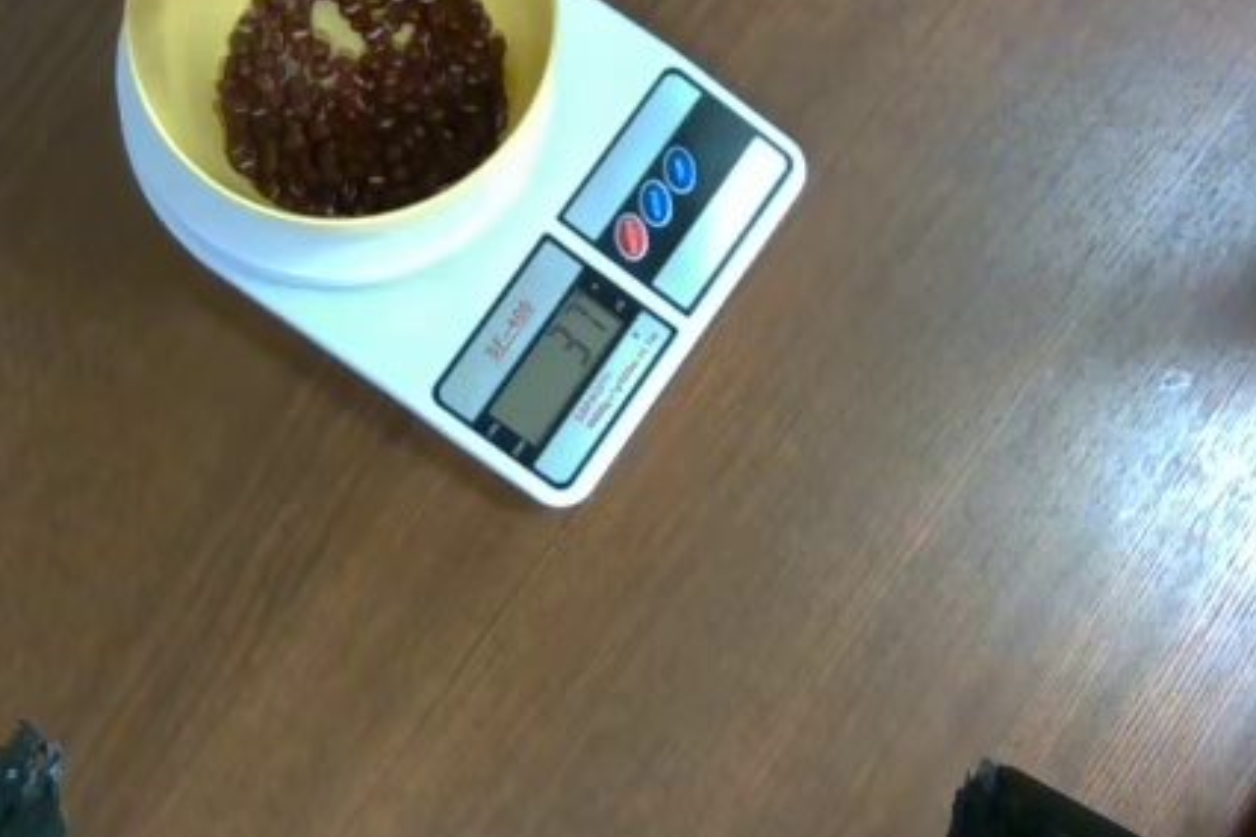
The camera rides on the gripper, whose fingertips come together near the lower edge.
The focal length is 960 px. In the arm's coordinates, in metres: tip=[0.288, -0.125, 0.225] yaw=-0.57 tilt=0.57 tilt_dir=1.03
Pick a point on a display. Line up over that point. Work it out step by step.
Display: at (582, 334)
Spot straight below the gripper: (530, 648)
Offset right in the picture ≈ 0.016 m
Offset up in the picture ≈ 0.104 m
Picture right, in the arm's axes = (cos(yaw), sin(yaw)) = (cos(-0.57), sin(-0.57)) = (0.842, -0.540)
Picture up, in the arm's axes = (-sin(yaw), cos(yaw)) = (0.540, 0.842)
Move = offset right * picture right + offset up * picture up = 0.016 * (0.842, -0.540) + 0.104 * (0.540, 0.842) = (0.070, 0.079) m
Goal = tip + move = (0.288, -0.125) + (0.070, 0.079) = (0.358, -0.046) m
Length of the move = sqrt(0.070^2 + 0.079^2) = 0.106 m
Already lined up (within 0.02 m)? 0.106 >= 0.02, so no
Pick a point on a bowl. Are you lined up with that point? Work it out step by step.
Bowl: at (405, 237)
Spot straight below the gripper: (530, 648)
Offset right in the picture ≈ -0.037 m
Offset up in the picture ≈ 0.121 m
Picture right, in the arm's axes = (cos(yaw), sin(yaw)) = (cos(-0.57), sin(-0.57)) = (0.842, -0.540)
Picture up, in the arm's axes = (-sin(yaw), cos(yaw)) = (0.540, 0.842)
Move = offset right * picture right + offset up * picture up = -0.037 * (0.842, -0.540) + 0.121 * (0.540, 0.842) = (0.034, 0.122) m
Goal = tip + move = (0.288, -0.125) + (0.034, 0.122) = (0.322, -0.003) m
Length of the move = sqrt(0.034^2 + 0.122^2) = 0.127 m
Lined up (within 0.02 m)? 0.127 >= 0.02, so no
